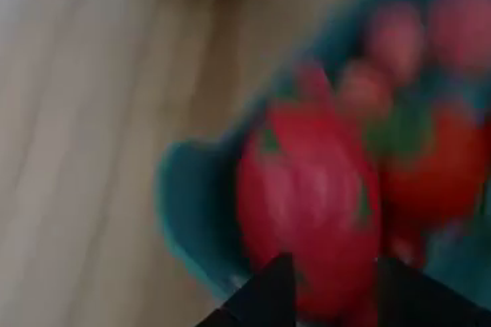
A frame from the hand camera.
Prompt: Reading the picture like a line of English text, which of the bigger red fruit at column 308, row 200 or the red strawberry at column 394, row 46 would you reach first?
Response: the bigger red fruit

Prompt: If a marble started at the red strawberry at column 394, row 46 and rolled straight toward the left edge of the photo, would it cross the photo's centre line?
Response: yes

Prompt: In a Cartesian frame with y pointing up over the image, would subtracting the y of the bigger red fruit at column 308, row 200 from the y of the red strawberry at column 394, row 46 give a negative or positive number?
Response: positive

